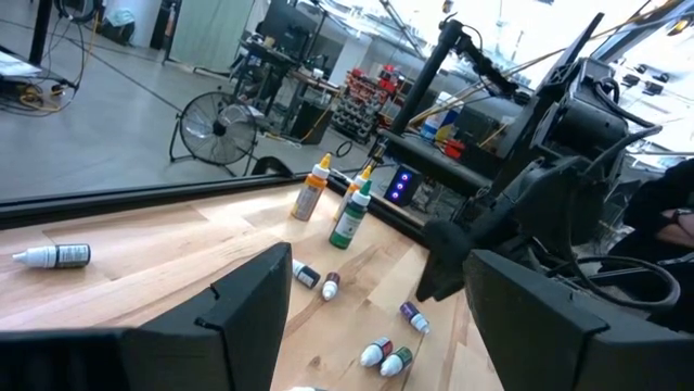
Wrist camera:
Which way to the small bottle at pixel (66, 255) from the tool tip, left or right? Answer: Left, no doubt.
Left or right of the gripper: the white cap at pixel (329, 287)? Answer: Hmm, left.
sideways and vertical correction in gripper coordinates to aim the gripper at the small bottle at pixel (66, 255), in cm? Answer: In the gripper's own frame, pointing the fingers straight at the small bottle at pixel (66, 255) calls for a shift of 25.6 centimeters to the left and 9.3 centimeters down.
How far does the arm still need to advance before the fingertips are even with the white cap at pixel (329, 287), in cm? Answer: The white cap at pixel (329, 287) is 27.3 centimeters ahead.
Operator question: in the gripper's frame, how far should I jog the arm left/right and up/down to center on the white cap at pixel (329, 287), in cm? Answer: Aligning the claw with the white cap at pixel (329, 287) in the gripper's frame takes 3.7 centimeters to the left and 19.4 centimeters down.
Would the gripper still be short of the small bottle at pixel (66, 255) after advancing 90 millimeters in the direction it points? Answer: yes
